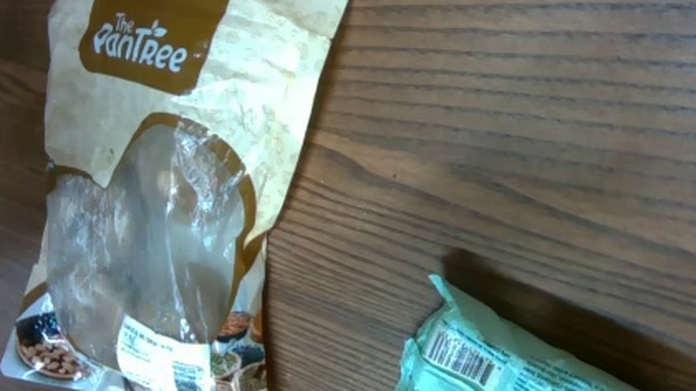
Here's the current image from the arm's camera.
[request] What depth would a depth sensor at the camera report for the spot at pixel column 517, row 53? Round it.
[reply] Approximately 19 centimetres.
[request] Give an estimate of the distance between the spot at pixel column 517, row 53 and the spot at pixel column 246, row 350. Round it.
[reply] It comes to 17 centimetres.
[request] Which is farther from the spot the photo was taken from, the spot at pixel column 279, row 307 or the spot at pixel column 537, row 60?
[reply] The spot at pixel column 279, row 307 sits farther back.
